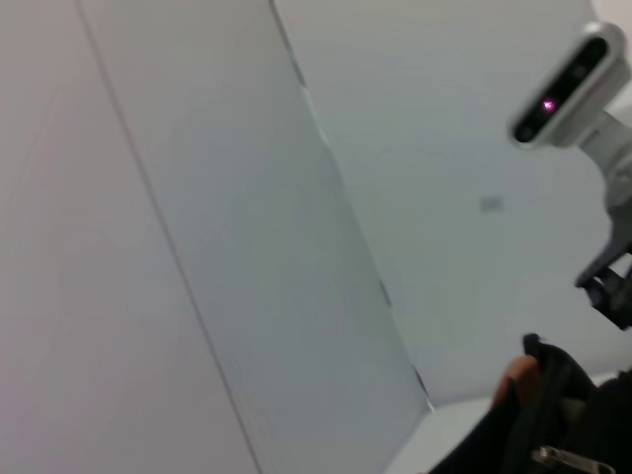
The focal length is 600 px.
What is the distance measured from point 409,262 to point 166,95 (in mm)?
449

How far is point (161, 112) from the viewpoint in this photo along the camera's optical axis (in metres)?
0.65

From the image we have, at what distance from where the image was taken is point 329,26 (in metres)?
0.92

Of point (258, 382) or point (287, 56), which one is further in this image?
point (287, 56)

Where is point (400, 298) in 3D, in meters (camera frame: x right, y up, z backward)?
(0.142, -0.092, -0.940)

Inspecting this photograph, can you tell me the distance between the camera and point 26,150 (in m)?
0.49

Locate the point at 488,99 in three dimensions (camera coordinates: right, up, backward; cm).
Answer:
(24.5, 19.3, -83.0)

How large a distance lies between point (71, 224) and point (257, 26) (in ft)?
1.67

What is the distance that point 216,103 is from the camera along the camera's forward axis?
740 mm

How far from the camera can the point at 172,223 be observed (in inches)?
23.79

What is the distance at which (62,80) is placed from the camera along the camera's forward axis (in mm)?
548

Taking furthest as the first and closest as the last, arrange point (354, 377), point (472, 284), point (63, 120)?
point (472, 284)
point (354, 377)
point (63, 120)

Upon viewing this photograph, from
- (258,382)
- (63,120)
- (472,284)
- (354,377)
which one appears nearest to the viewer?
(63,120)

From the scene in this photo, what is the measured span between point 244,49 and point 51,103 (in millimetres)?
367

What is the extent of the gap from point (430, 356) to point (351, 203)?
0.880 ft

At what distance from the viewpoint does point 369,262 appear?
37.29 inches

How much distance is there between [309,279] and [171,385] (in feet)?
0.94

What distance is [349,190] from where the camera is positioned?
949mm

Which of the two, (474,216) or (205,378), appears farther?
(474,216)

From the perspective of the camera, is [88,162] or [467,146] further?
[467,146]

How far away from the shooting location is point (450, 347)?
0.92 m

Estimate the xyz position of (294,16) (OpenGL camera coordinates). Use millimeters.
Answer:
(-23, 347, -938)

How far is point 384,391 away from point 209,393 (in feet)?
1.15
